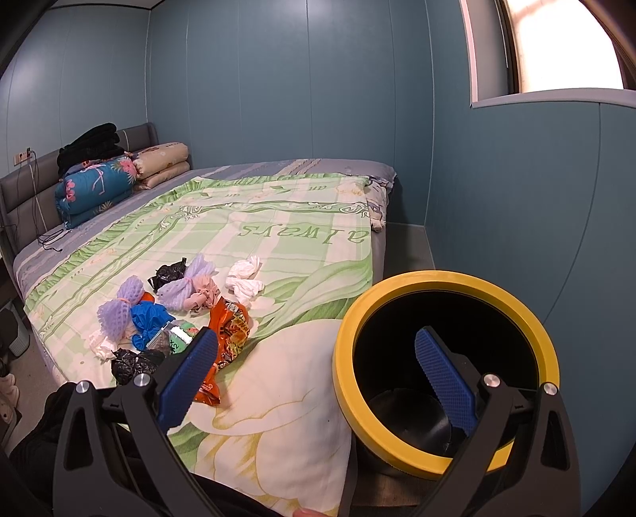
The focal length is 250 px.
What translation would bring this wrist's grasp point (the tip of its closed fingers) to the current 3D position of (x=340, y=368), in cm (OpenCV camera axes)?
(1.9, 6.3, 7.6)

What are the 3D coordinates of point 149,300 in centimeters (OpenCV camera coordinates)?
(-29.9, 7.5, 35.6)

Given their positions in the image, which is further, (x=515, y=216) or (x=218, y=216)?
(x=218, y=216)

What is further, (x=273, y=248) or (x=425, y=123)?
(x=425, y=123)

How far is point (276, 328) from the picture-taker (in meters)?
0.340

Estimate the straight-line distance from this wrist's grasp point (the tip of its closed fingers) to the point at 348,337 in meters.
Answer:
0.123

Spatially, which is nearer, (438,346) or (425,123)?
(438,346)

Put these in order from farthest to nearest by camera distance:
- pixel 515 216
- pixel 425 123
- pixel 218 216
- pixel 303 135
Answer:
pixel 303 135, pixel 425 123, pixel 218 216, pixel 515 216

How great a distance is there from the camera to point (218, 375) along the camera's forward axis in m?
0.265

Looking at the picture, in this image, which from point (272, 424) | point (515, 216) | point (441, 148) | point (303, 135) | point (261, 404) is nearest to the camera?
point (272, 424)

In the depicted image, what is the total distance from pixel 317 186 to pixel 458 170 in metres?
0.632

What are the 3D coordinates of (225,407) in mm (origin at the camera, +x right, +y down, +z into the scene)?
(-105, 168, 226)

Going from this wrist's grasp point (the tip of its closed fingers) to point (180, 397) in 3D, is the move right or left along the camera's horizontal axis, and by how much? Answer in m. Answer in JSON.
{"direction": "left", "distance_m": 0.051}

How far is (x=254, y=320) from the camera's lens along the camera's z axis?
35.5 centimetres

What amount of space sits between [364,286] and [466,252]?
584mm

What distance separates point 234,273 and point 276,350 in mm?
192

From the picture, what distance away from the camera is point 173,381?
0.215 feet

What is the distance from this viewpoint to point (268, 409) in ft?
0.752

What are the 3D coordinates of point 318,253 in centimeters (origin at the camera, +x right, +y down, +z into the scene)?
(0.1, -1.0, 51.8)

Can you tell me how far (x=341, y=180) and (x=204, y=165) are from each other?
65.70 inches

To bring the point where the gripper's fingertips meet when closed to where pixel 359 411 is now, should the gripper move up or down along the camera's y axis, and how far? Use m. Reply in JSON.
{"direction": "down", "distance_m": 0.086}

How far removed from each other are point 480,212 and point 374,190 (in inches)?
17.09

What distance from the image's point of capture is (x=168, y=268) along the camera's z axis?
432 mm

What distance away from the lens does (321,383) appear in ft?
0.859

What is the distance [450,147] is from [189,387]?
1.307m

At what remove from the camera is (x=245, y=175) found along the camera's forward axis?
4.596 feet

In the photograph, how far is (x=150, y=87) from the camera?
5.404ft
